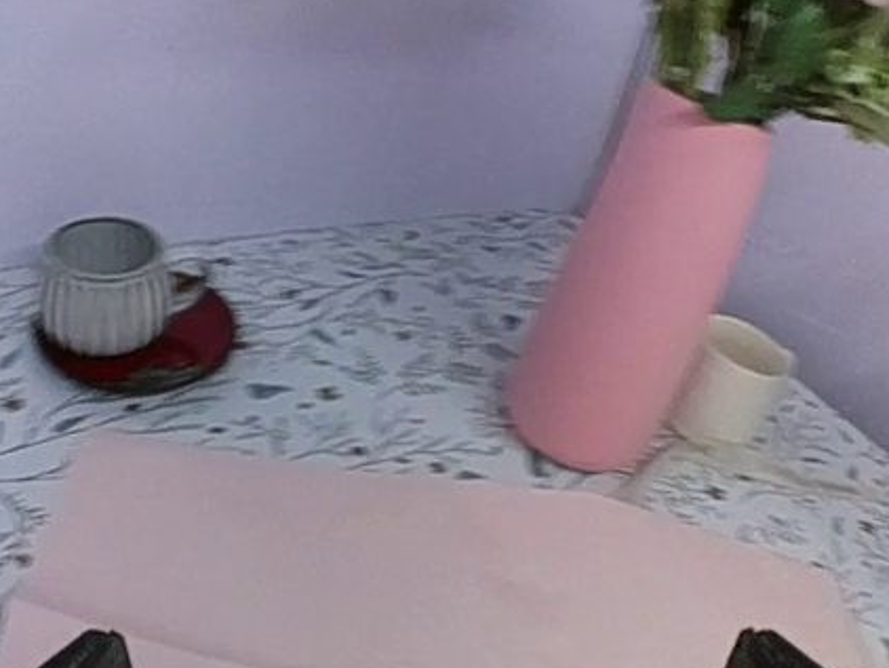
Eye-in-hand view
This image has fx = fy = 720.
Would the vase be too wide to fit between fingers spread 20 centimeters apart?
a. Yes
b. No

b.

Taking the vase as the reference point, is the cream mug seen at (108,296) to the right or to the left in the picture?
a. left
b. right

a.

